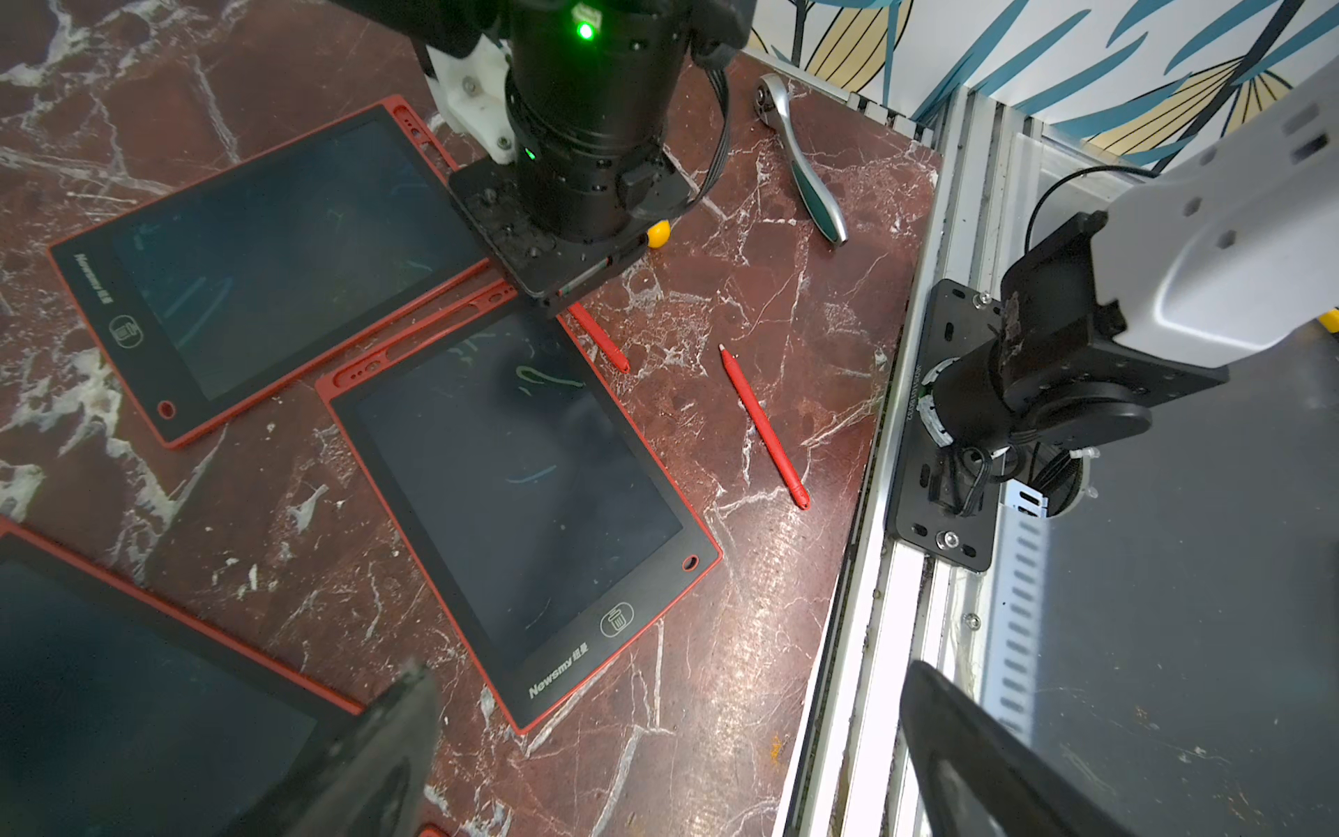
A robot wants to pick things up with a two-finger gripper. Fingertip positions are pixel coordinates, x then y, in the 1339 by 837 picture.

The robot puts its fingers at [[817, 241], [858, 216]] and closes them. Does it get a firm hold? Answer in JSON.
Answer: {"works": false, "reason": "off_balance"}

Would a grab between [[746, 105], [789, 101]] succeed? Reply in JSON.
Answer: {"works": false, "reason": "off_balance"}

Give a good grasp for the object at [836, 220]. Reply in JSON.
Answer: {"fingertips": [[775, 186], [815, 163]]}

